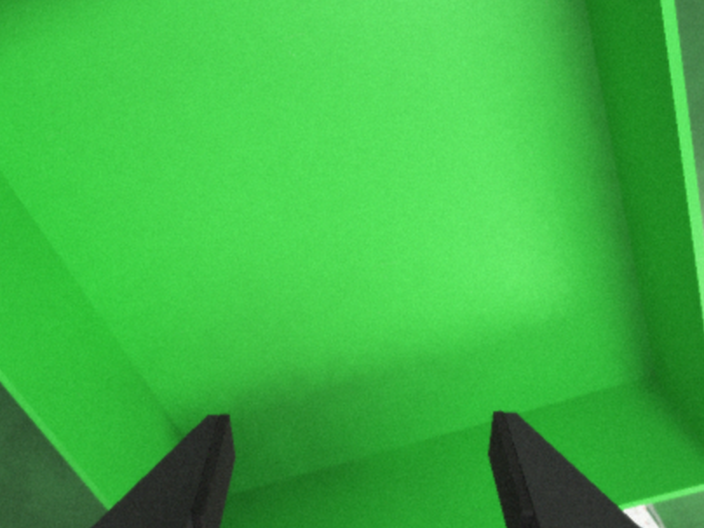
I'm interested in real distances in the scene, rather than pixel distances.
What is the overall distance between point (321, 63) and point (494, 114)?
0.257ft

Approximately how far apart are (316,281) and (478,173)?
0.10 metres

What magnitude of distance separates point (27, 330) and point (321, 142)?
153 mm

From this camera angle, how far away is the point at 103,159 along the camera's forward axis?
290 mm

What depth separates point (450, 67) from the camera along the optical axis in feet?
0.89

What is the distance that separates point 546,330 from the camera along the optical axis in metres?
0.33

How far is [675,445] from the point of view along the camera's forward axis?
30.3 cm

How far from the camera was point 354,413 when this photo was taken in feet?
1.18

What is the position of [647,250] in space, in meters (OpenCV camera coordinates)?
(0.133, -0.006, 0.284)

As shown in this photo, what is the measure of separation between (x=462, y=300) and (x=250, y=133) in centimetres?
13.5

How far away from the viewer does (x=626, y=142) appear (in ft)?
0.86

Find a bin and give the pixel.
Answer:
[323, 227]

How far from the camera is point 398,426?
1.195 feet

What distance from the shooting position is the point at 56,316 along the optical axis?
296 mm

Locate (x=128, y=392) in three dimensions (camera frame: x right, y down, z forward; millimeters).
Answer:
(-118, 68, 330)
